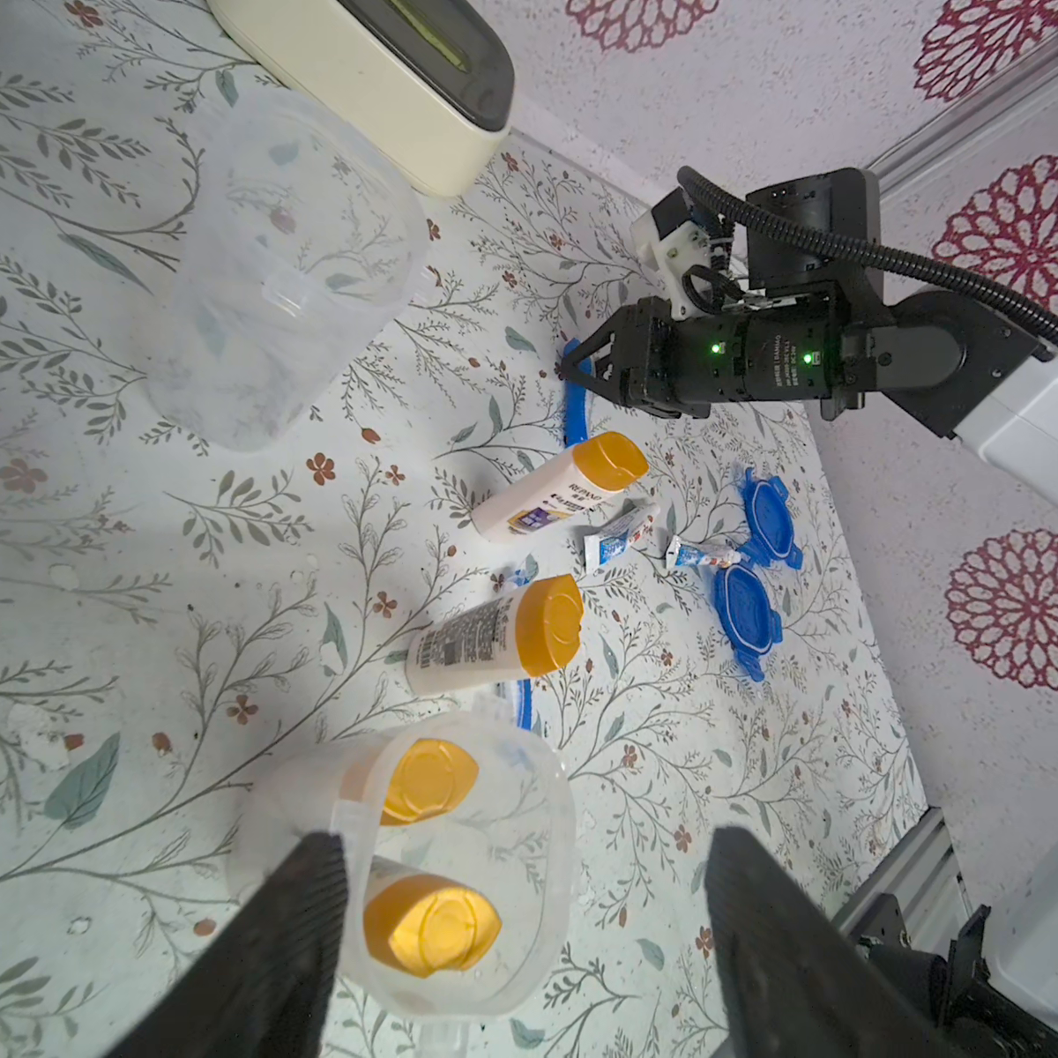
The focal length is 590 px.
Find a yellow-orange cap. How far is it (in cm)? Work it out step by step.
Position in the image: (551, 607)
Endpoints: (541, 579), (557, 669)
Span in the image = √((557 - 541)² + (669 - 579)²) = 91 px
True span ≈ 3.8 cm
Depth = focal length × true span / span in the image = 590 × 3.8 / 91 = 24.6 cm
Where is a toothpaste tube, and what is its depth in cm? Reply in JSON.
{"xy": [627, 531], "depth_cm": 45.6}
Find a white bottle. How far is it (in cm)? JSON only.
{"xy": [598, 468], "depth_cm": 31.4}
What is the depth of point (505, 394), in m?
0.430
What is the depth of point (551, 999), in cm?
32.3
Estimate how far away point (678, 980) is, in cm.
38.2
